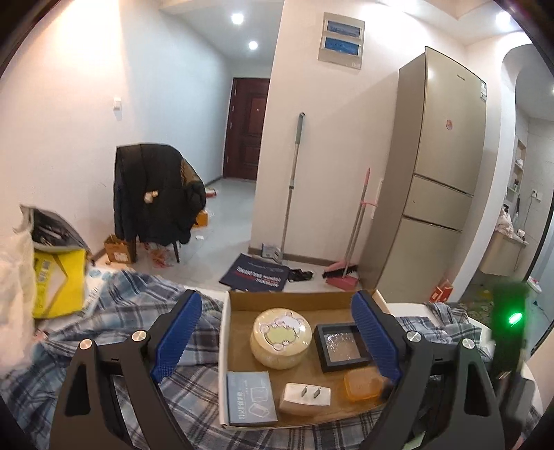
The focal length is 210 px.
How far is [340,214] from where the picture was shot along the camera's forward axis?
1593 mm

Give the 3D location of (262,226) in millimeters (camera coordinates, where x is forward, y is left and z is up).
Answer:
(1726, 111, 59)

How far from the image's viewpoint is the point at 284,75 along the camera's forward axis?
122.5cm

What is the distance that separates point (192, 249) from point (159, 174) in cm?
82.0

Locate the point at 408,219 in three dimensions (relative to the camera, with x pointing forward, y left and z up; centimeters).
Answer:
(106.0, -75.8, 8.2)

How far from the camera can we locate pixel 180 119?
2.254 m

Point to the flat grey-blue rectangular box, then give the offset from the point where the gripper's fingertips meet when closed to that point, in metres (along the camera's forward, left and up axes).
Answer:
(251,398), offset (0.039, 0.026, -0.135)

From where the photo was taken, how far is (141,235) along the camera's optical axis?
4.045ft

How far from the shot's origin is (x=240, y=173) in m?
4.200

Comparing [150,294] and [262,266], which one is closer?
[150,294]

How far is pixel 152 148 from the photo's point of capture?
1082 mm

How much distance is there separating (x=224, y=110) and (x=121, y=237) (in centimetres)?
337.3

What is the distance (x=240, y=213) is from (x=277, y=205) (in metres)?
1.165

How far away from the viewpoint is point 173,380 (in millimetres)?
184

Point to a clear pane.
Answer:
(341, 341)

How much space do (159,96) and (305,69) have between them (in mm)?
1578

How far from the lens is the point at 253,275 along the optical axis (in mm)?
1558

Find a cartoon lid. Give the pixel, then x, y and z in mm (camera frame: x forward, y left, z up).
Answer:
(281,336), at (220, -6, -116)

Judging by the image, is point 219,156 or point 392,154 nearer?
point 392,154
